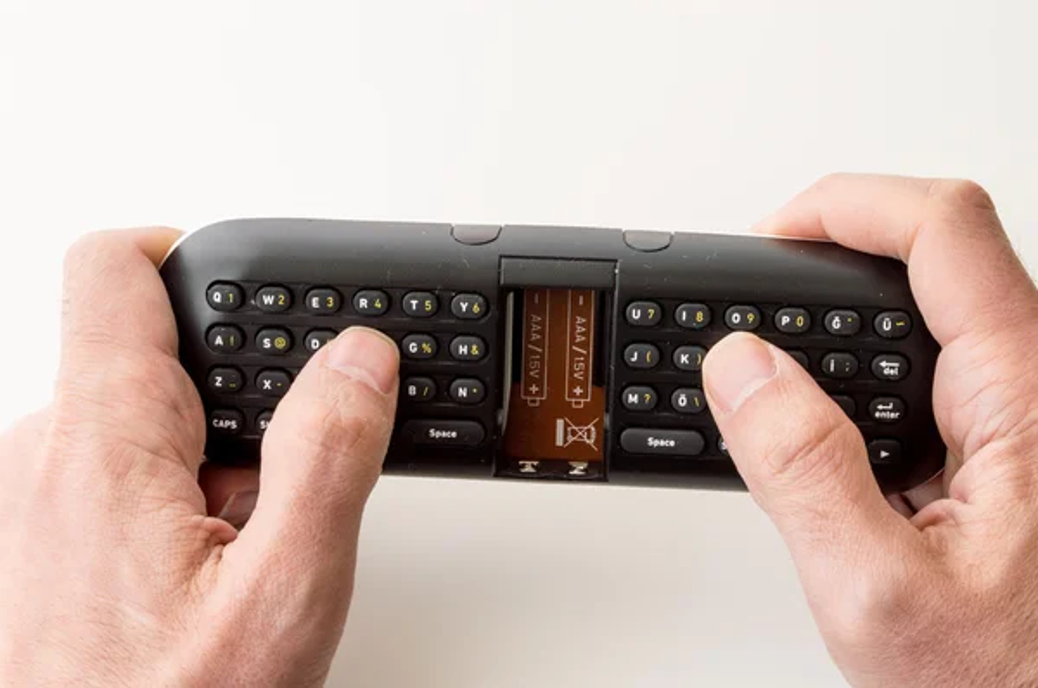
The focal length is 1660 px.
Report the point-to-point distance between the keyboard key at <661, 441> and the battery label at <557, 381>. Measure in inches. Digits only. 1.2
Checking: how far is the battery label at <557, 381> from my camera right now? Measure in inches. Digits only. 16.4
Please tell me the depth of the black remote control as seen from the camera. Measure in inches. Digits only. 16.3
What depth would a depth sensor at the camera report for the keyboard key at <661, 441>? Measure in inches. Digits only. 16.1
